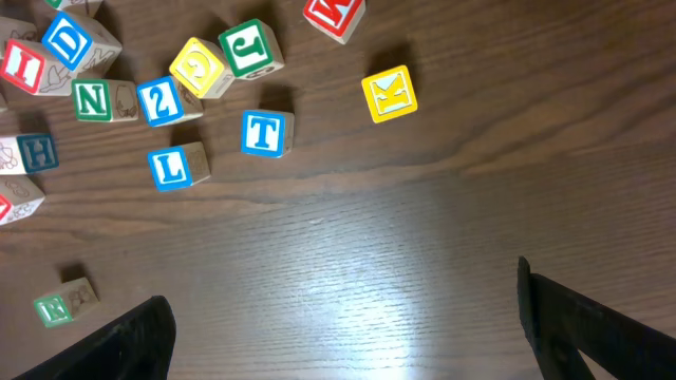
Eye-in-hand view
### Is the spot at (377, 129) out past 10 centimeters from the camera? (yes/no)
yes

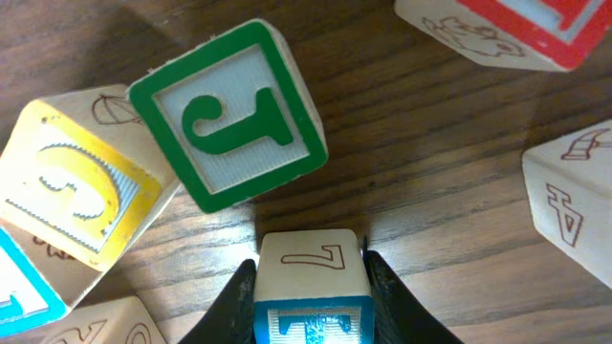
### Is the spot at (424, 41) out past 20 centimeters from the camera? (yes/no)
no

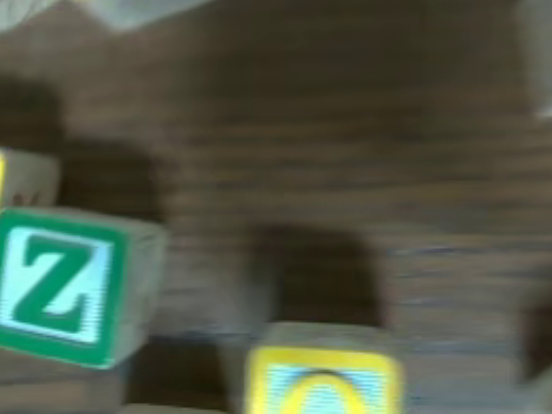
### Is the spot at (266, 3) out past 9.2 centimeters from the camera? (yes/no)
yes

